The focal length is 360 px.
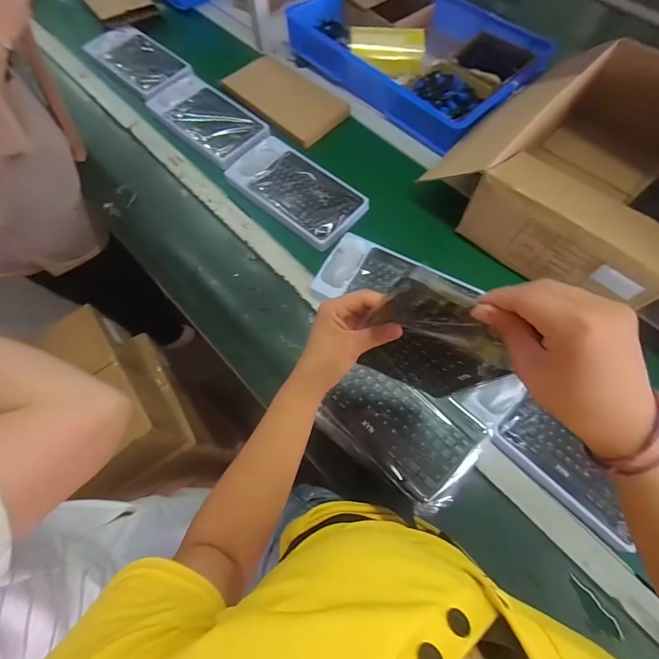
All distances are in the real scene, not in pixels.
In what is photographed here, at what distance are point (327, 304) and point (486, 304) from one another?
152 mm

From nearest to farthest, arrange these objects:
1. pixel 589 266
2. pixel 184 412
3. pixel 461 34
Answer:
pixel 589 266 → pixel 184 412 → pixel 461 34

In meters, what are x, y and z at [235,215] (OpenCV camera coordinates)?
(-0.224, -0.273, 0.847)

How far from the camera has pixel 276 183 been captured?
2.857ft

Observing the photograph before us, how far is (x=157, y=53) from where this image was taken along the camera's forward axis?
1.128 metres

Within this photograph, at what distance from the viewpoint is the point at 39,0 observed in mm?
1465

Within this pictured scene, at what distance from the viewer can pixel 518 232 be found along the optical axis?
2.253 feet

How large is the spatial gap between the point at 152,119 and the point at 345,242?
0.702m

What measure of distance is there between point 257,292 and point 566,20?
2076 mm

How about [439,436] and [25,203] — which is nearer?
[439,436]

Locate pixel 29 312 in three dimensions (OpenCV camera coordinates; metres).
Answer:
(-0.921, -0.052, 1.089)

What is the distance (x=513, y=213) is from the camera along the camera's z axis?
0.664m

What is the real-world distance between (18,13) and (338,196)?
0.708 m

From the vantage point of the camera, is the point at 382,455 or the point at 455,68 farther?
the point at 455,68

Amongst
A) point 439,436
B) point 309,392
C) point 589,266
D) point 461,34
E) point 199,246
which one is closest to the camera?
point 309,392

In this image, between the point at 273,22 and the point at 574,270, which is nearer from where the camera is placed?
the point at 574,270

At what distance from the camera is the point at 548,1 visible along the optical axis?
1686mm

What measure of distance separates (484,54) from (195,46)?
0.878 m

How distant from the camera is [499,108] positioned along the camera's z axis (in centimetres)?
82.5

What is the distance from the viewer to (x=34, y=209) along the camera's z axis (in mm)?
832

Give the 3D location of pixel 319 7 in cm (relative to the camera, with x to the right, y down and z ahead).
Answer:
(-3.0, -96.8, 106.7)

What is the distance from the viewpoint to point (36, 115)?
795mm

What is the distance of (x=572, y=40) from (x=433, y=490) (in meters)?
2.212
